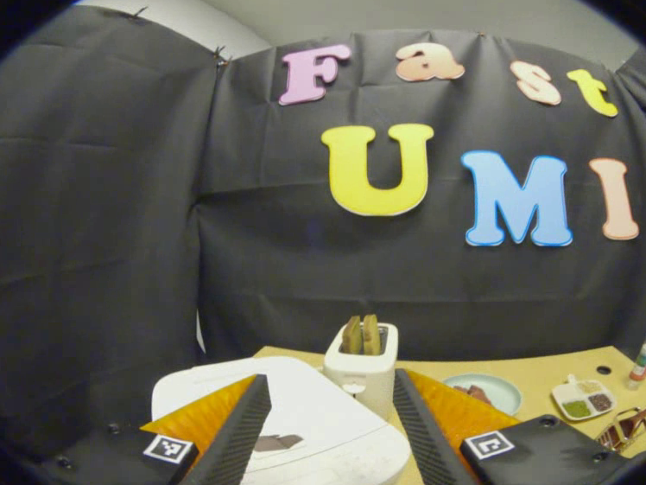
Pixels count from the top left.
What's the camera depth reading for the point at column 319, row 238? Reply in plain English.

Maybe 84.4 cm.

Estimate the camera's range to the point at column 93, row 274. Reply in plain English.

Approximately 59.8 cm.

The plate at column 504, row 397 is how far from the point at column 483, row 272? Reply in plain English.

My estimate is 39.7 cm.

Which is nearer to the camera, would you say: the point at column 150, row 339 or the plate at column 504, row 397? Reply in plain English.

The plate at column 504, row 397 is nearer.

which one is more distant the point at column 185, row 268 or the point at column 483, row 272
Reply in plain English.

The point at column 185, row 268, by depth.

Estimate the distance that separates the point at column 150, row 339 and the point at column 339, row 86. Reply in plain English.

roughly 120.7 cm

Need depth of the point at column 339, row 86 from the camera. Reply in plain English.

The camera is 85.1 cm from the point at column 339, row 86.

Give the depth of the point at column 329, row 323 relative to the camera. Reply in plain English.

82.7 cm, roughly.

